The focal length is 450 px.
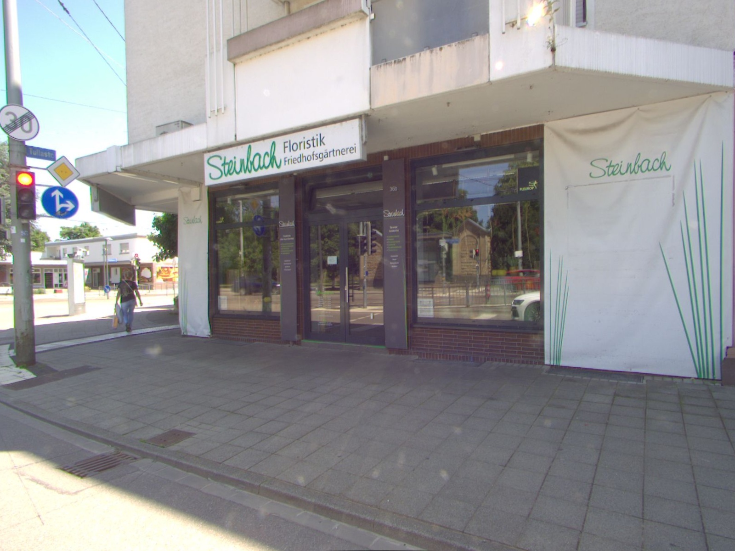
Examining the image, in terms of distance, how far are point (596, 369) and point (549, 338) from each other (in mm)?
693

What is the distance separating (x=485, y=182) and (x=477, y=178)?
70 cm

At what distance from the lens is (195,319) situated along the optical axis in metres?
10.2

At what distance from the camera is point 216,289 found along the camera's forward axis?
10.0 m

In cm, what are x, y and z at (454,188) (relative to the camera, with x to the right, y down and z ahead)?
(158, -152, 820)

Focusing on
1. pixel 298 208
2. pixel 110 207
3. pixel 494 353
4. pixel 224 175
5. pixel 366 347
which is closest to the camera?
pixel 494 353

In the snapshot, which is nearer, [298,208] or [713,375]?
[713,375]

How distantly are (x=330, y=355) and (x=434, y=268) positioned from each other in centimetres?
237

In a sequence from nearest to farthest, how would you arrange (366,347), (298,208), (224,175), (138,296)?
(224,175) → (366,347) → (298,208) → (138,296)

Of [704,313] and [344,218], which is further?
[344,218]

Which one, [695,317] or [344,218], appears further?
[344,218]

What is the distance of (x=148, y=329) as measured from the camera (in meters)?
12.1

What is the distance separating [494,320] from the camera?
6.73 meters

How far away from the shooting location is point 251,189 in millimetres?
9358

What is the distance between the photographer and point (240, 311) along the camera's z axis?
9627mm

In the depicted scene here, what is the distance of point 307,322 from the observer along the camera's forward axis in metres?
8.58

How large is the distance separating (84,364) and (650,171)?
9245 mm

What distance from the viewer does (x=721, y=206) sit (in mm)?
5182

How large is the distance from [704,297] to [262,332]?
7.34m

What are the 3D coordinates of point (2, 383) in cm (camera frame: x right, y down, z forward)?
(-558, 159, 703)

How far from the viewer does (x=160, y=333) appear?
11.3m

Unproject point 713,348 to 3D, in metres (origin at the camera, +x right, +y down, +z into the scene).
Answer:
(4.08, 0.83, 5.20)

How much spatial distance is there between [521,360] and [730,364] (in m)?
2.38
